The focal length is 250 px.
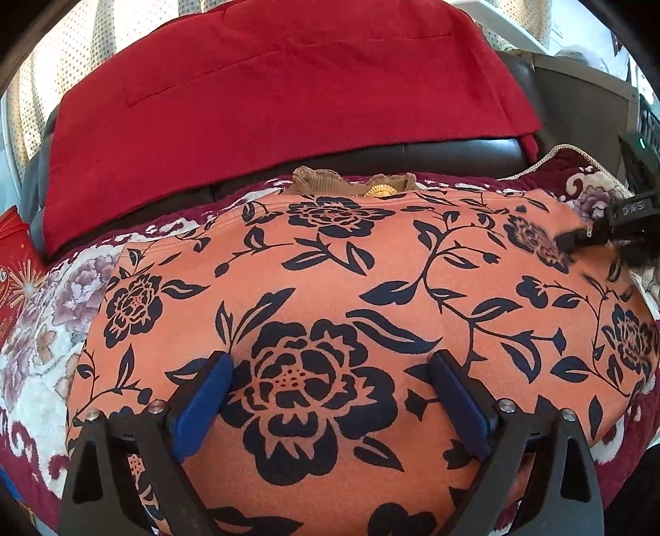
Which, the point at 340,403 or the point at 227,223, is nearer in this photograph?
the point at 340,403

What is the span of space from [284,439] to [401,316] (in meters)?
0.07

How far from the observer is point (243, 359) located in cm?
9.3

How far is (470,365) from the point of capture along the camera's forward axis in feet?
0.27

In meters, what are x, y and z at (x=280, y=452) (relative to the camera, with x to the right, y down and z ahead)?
(-0.015, 0.054, 0.065)

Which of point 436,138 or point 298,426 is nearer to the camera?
point 298,426

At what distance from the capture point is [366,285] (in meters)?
0.11

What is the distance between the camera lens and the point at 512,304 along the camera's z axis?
0.10m

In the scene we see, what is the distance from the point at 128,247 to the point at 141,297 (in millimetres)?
88

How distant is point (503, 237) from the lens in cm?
14.0

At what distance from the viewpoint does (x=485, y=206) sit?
176mm

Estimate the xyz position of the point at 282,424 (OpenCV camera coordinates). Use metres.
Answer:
(-0.015, 0.047, 0.071)

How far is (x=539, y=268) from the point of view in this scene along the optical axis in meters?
0.11

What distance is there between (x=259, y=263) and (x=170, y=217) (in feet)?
0.92

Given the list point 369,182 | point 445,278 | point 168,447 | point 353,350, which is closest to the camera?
point 168,447

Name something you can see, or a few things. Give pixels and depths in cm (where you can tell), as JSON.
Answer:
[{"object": "grey cabinet", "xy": [586, 103]}, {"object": "red box", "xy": [17, 264]}, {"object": "orange garment", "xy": [330, 289], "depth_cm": 11.3}, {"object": "dark leather sofa", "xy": [413, 153], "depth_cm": 34.5}, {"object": "red cloth", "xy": [268, 103], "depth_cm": 32.9}]

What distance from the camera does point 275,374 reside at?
8.6cm

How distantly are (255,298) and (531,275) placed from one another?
150mm
